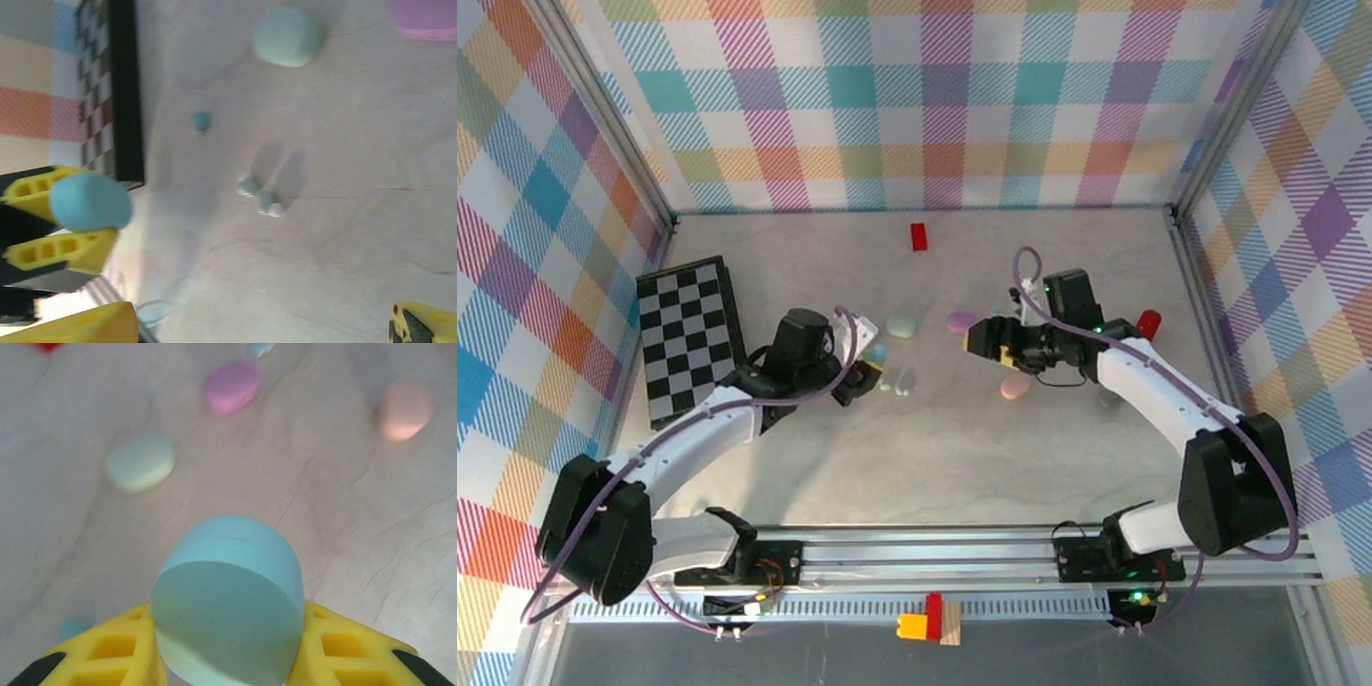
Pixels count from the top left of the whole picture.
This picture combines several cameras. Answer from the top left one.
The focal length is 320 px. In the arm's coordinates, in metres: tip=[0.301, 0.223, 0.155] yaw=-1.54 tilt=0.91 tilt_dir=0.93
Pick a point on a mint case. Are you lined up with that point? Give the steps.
Mint case: pixel (284, 37)
Going straight down, the gripper lands at: (431, 262)
Gap right in the image ~ -0.088 m
Gap up in the image ~ 0.165 m
Image right, in the arm's axes = (cos(yaw), sin(yaw)) = (cos(-1.54), sin(-1.54)) = (0.031, -1.000)
Image up, in the arm's axes = (-sin(yaw), cos(yaw)) = (1.000, 0.031)
Move = gap right * image right + gap up * image up = -0.088 * (0.031, -1.000) + 0.165 * (1.000, 0.031) = (0.162, 0.093) m
New position = tip + move = (0.301, 0.223) + (0.162, 0.093) = (0.463, 0.316) m
Distance to move = sqrt(0.162**2 + 0.093**2) = 0.187 m
Lined up (within 0.02 m)? 0.187 >= 0.02, so no
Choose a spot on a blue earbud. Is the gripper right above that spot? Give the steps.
Blue earbud: pixel (200, 121)
Going straight down, the gripper lands at: (431, 262)
Gap right in the image ~ -0.230 m
Gap up in the image ~ 0.134 m
Image right, in the arm's axes = (cos(yaw), sin(yaw)) = (cos(-1.54), sin(-1.54)) = (0.031, -1.000)
Image up, in the arm's axes = (-sin(yaw), cos(yaw)) = (1.000, 0.031)
Move = gap right * image right + gap up * image up = -0.230 * (0.031, -1.000) + 0.134 * (1.000, 0.031) = (0.127, 0.234) m
New position = tip + move = (0.301, 0.223) + (0.127, 0.234) = (0.428, 0.457) m
Distance to move = sqrt(0.127**2 + 0.234**2) = 0.266 m
Lined up (within 0.02 m)? 0.266 >= 0.02, so no
